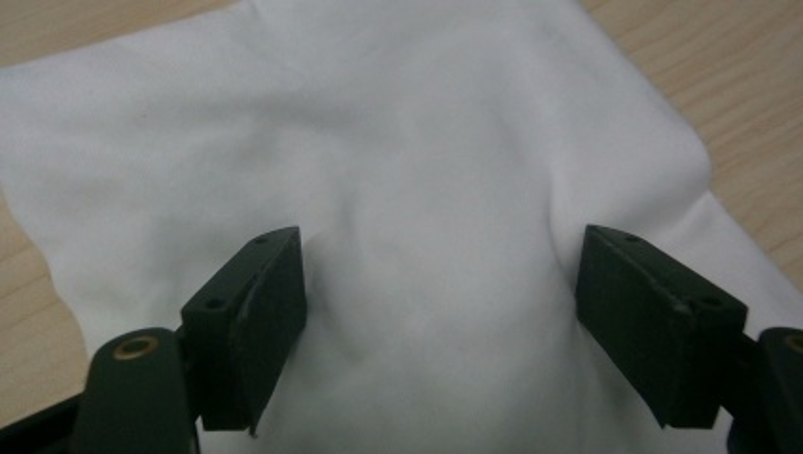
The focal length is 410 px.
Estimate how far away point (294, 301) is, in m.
0.087
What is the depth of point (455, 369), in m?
0.086
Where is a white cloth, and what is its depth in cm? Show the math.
Location: (438, 129)
Edge pixels: (25, 227), (737, 227)
Span in pixels = 737 - 25 = 712 px
True span: about 19.8 cm
Distance from the camera = focal length * true span / span in pixels = 410 * 19.8 / 712 = 11.4 cm
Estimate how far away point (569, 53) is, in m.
0.129
